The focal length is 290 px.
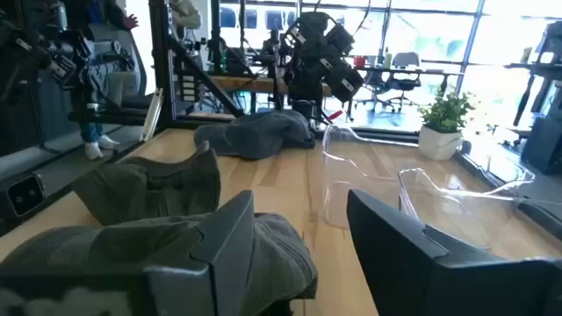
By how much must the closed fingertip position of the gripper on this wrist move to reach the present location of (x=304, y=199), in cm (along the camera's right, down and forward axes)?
(2.9, 4.8, 35.8)

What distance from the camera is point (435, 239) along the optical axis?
67 millimetres

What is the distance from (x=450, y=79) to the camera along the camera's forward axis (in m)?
3.769

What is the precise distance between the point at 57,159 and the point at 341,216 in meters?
3.140

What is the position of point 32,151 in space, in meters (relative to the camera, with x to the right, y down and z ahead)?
(-2.331, -0.071, 2.662)

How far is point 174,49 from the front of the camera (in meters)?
0.710

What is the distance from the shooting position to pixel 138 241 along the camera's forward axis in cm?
21.8

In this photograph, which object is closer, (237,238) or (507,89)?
(237,238)

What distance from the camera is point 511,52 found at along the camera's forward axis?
11.570 feet

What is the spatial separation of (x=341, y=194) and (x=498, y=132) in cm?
410.8

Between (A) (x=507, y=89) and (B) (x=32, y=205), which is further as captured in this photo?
(A) (x=507, y=89)

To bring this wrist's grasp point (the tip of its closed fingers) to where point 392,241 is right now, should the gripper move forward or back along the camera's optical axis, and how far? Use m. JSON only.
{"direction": "back", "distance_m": 0.036}

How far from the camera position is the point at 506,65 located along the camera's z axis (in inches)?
141.09

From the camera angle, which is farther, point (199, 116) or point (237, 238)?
point (199, 116)

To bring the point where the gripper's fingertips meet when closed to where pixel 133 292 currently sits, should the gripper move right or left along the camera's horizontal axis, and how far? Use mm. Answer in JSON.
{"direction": "left", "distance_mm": 28}

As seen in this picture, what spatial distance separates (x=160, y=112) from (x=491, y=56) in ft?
14.112

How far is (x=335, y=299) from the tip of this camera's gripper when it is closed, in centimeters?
22.3

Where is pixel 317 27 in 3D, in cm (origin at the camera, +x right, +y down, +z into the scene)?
(7.9, -27.9, 60.4)

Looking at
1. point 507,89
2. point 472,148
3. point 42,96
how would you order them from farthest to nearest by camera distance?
point 507,89 > point 42,96 > point 472,148

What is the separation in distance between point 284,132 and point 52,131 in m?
3.210

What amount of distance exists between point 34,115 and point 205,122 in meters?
2.855

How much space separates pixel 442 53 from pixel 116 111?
4055 mm

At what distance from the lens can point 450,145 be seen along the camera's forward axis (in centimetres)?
65.5

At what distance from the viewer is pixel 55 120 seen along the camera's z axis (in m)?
2.871

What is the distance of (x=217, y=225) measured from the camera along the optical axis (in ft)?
0.248

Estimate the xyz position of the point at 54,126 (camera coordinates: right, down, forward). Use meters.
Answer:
(-2.291, -0.327, 2.872)

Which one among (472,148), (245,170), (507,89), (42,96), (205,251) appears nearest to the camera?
(205,251)
